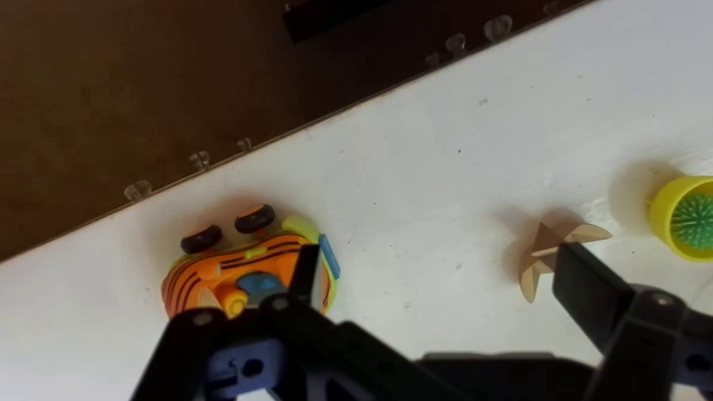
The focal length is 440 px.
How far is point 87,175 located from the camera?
123.1 cm

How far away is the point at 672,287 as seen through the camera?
332 millimetres

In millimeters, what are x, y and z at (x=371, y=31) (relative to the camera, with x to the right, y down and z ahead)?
(37, -424, 1087)

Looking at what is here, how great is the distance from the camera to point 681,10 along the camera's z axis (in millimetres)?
285

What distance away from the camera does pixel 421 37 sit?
109.1 cm

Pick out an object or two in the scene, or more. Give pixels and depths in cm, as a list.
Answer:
- toy car [252, 266]: 28.4 cm

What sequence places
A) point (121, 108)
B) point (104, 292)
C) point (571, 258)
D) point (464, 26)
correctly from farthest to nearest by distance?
point (121, 108)
point (464, 26)
point (104, 292)
point (571, 258)

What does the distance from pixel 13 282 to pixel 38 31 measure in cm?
107.8

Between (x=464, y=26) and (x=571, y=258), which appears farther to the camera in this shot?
(x=464, y=26)

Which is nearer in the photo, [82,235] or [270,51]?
[82,235]

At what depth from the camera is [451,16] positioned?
42.42 inches

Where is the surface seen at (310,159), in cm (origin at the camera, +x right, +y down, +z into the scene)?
(-3.3, -2.9, 31.5)

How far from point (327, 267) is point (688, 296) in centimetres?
27.9

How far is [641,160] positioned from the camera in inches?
12.19

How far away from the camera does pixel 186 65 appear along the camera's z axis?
3.725 ft

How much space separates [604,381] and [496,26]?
114.7 cm

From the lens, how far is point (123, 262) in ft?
1.106

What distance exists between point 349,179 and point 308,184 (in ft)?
0.101
